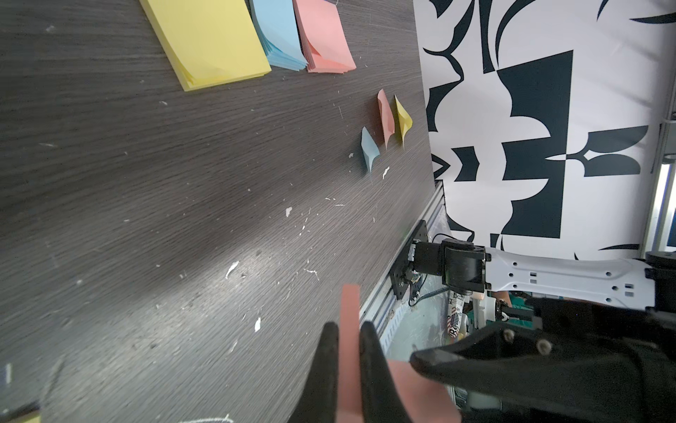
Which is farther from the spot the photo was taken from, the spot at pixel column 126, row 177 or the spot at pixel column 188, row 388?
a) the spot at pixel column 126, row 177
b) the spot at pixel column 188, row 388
b
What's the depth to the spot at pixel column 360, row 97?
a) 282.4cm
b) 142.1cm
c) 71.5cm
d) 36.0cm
d
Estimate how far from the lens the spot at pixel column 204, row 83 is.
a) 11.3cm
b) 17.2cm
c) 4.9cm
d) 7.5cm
b
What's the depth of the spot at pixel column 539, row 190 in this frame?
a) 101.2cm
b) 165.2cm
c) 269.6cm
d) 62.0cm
d
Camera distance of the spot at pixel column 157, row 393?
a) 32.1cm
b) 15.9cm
b
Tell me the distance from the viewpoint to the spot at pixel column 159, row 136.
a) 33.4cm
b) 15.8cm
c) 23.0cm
b
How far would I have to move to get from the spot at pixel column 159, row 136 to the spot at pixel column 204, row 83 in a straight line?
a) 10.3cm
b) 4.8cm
b
